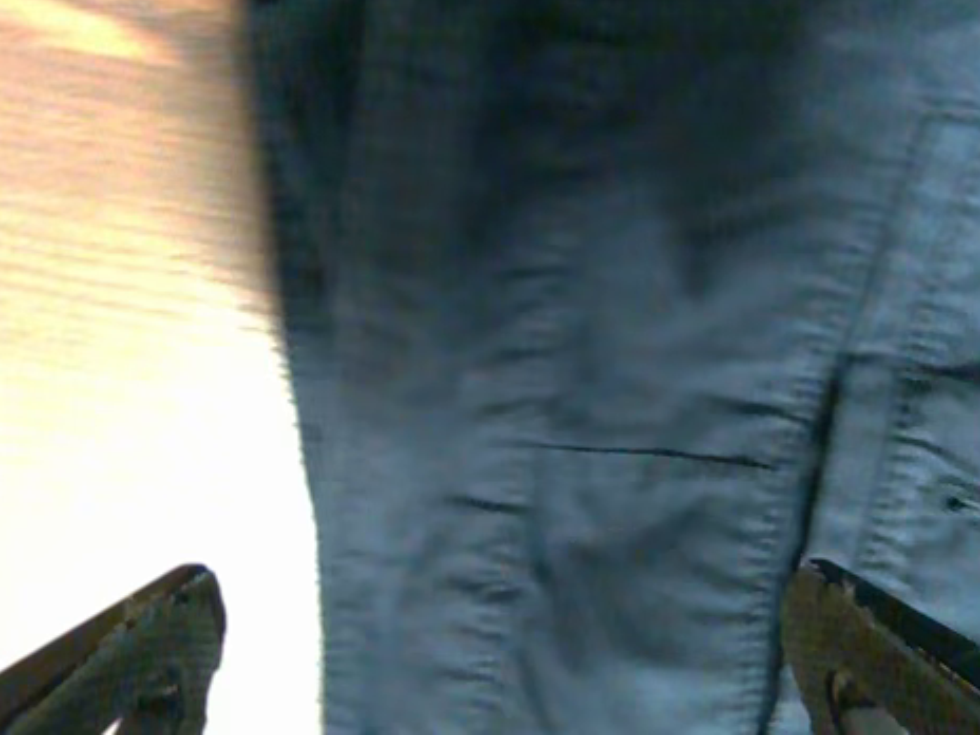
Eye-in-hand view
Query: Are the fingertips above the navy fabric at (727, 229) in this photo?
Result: no
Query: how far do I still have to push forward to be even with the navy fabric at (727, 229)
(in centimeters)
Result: roughly 7.6 cm
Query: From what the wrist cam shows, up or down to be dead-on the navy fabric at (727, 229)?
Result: up
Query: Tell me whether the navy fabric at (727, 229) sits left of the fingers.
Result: no
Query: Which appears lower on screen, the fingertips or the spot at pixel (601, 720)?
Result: the spot at pixel (601, 720)
